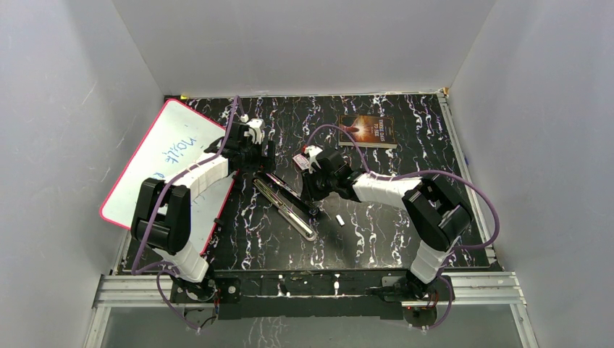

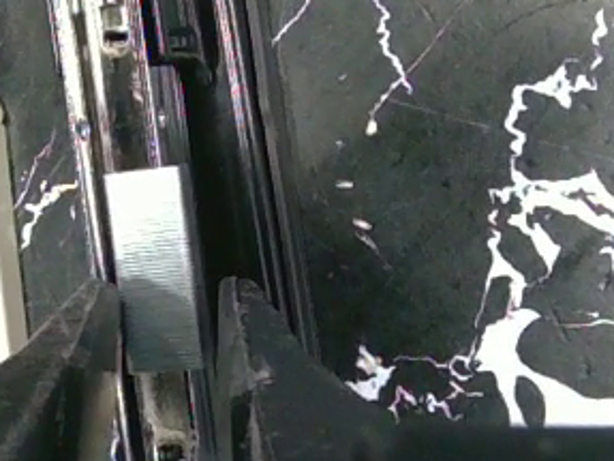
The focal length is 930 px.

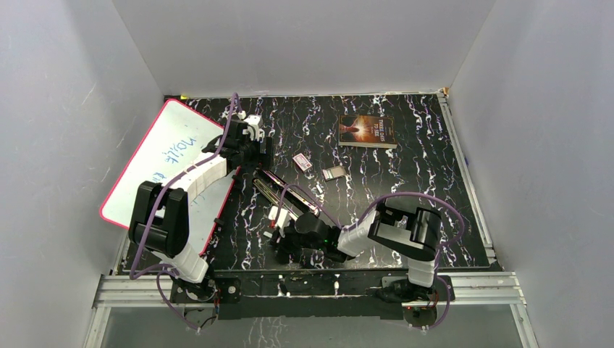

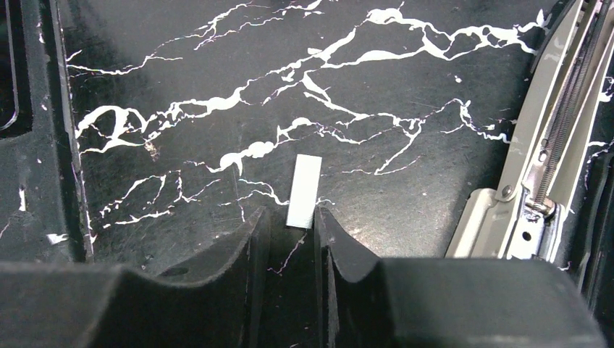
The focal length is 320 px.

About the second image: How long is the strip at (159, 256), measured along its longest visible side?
My estimate is 3 cm.
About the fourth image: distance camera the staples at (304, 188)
Roughly 16 cm from the viewpoint.
